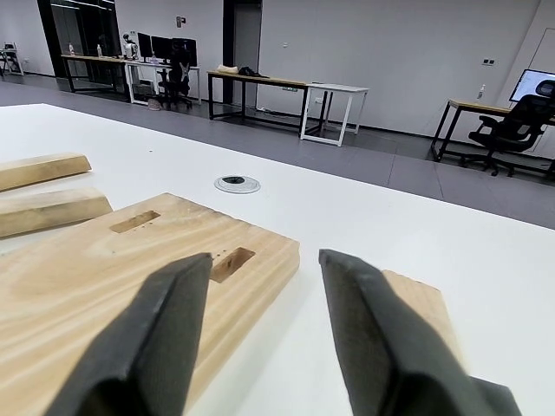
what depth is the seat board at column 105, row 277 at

Around 13.6 cm.

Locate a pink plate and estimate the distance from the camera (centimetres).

I can't see the pink plate here.

